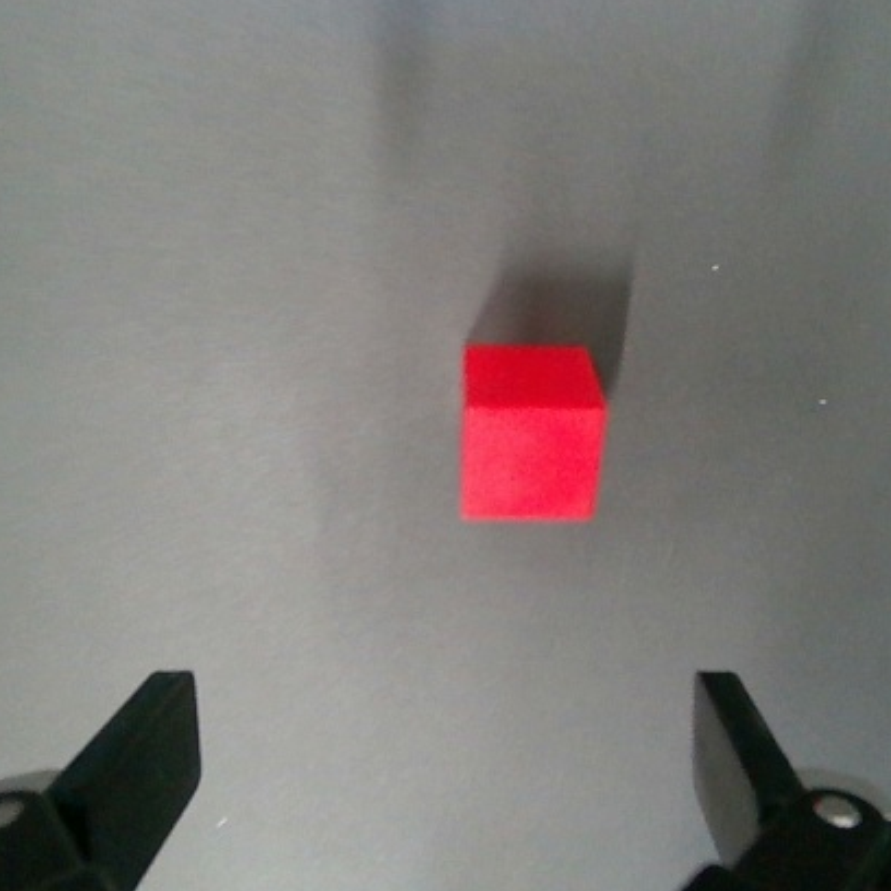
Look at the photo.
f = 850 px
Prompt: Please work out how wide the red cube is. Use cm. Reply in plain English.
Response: About 3.6 centimeters.

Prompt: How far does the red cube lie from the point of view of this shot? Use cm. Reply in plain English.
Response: It's about 21.6 centimeters away.

